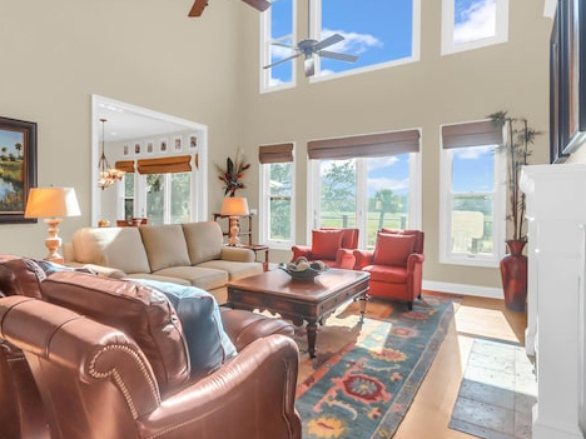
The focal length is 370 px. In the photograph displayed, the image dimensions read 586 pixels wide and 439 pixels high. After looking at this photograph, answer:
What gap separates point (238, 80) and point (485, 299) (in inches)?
214

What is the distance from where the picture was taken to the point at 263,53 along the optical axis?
271 inches

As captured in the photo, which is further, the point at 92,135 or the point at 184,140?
the point at 184,140

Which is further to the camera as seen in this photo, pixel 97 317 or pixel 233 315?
pixel 233 315

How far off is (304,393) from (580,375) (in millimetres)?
1442

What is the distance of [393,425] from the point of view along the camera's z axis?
2135 millimetres

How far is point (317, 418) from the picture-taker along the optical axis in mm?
2157

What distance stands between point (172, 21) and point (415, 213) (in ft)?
15.5

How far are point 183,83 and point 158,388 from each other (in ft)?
18.2

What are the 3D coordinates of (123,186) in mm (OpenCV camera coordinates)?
(-4361, -838, 9012)

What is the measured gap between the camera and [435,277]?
18.1ft

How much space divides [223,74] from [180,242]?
3.60 meters

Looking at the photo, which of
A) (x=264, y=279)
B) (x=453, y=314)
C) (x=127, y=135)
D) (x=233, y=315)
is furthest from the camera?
(x=127, y=135)

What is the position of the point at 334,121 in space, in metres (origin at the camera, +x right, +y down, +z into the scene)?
(0.67, -1.63, 6.18)

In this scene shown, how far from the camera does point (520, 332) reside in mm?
3785

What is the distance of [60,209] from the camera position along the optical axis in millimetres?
3063

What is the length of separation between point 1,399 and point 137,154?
7737 mm

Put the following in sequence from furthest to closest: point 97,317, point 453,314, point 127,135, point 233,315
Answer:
point 127,135 → point 453,314 → point 233,315 → point 97,317

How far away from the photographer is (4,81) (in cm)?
352

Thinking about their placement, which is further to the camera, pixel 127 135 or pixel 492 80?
pixel 127 135

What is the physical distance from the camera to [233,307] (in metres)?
3.25

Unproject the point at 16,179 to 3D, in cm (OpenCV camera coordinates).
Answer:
(-298, -43, 367)

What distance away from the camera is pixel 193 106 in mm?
5941
